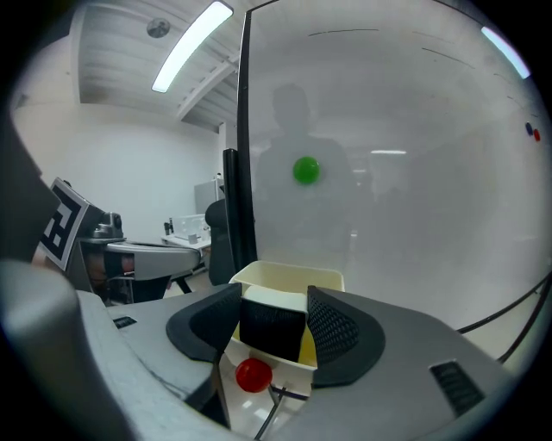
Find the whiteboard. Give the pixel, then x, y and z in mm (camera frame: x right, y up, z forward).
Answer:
[389, 172], at (122, 51, 111)

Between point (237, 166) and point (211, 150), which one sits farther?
point (211, 150)

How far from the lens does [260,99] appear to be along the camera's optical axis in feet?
0.511

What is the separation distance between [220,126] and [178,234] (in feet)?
8.536

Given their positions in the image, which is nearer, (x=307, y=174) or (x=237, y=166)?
(x=307, y=174)

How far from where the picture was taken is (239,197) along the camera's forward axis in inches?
7.17

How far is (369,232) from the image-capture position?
0.421 ft

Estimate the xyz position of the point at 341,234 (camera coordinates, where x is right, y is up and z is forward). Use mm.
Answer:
(75, -17, 141)

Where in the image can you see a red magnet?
(253, 375)

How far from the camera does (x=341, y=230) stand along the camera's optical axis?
141 millimetres

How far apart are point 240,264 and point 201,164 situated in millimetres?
2807

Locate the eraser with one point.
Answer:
[272,326]

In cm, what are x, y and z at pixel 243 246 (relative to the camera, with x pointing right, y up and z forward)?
(-5.1, -4.1, 19.6)

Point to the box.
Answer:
(291, 276)

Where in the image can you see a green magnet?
[305, 169]

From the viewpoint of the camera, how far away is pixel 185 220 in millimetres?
1322

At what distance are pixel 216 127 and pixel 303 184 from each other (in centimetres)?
344.5

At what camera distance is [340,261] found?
145 mm

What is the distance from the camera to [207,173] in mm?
2428

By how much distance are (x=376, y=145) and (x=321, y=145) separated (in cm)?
6.3

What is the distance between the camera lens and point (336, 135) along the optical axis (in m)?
0.127

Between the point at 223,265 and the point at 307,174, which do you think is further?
the point at 223,265
